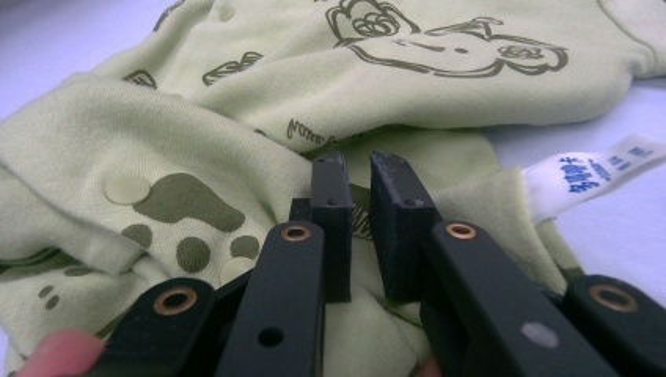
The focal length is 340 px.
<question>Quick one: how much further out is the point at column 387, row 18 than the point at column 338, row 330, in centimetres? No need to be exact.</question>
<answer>~8 centimeters</answer>
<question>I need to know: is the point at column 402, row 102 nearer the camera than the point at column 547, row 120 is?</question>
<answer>Yes</answer>
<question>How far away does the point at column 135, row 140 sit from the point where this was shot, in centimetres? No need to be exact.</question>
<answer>~10 centimeters</answer>
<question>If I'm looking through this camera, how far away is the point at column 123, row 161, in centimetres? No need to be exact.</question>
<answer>~10 centimeters</answer>
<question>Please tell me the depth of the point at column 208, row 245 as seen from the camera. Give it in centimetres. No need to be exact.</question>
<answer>~9 centimeters</answer>
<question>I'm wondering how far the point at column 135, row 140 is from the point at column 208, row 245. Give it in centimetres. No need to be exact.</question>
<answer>~4 centimeters</answer>
